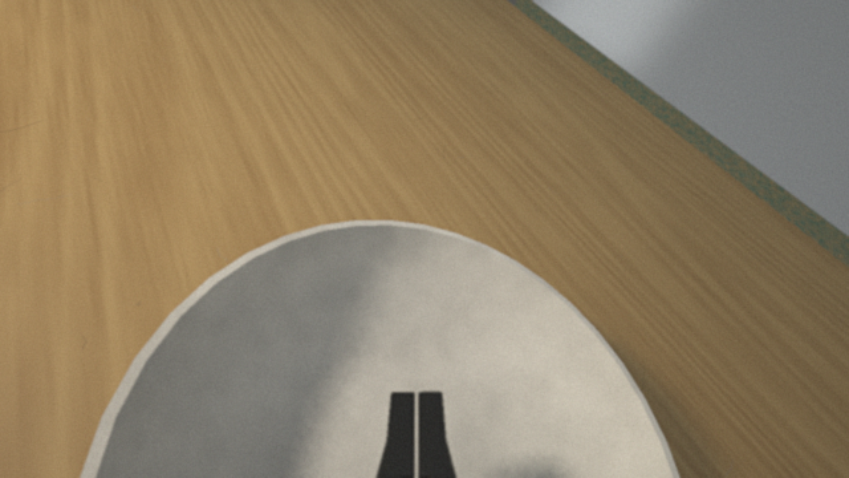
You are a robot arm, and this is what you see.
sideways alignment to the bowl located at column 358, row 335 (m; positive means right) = -0.026
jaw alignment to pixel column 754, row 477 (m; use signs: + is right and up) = +0.172, -0.091
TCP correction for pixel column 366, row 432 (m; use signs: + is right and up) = -0.020, -0.030
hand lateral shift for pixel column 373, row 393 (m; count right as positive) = -0.018
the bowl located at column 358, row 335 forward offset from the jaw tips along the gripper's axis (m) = 0.053
